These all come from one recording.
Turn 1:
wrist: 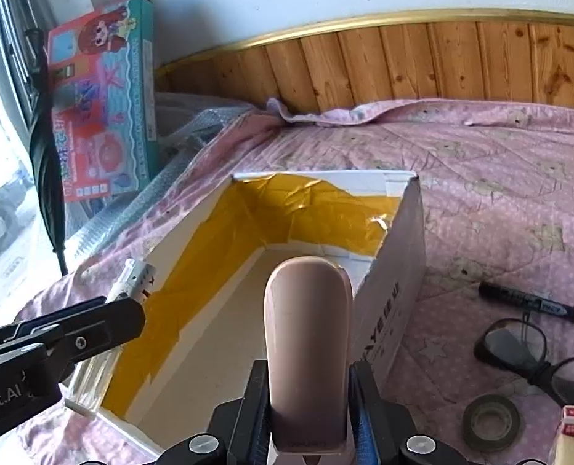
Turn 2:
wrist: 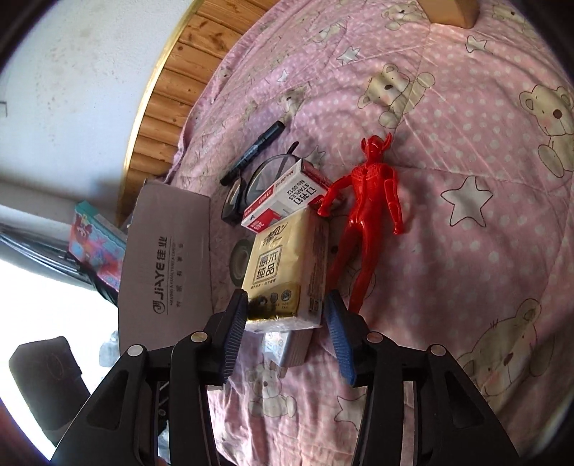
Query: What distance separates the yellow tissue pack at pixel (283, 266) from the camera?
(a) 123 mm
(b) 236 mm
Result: (a)
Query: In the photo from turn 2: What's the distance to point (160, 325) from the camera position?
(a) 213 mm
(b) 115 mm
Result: (a)
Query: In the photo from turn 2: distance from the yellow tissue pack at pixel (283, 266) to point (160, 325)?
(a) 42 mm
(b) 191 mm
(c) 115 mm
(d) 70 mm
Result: (b)
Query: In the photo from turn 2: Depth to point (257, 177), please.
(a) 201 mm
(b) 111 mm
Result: (a)
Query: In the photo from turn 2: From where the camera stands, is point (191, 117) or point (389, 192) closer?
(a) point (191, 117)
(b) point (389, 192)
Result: (b)
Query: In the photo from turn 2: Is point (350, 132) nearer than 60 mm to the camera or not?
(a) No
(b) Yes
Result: (a)
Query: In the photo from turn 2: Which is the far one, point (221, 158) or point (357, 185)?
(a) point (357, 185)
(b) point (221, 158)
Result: (b)
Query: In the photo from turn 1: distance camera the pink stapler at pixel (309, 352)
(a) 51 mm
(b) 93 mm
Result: (b)
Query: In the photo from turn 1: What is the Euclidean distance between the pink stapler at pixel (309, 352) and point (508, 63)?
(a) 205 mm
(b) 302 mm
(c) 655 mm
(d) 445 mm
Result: (c)
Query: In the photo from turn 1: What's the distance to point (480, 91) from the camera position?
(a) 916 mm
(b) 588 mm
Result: (b)
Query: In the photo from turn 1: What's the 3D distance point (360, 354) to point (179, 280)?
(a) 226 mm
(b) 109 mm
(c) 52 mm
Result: (a)
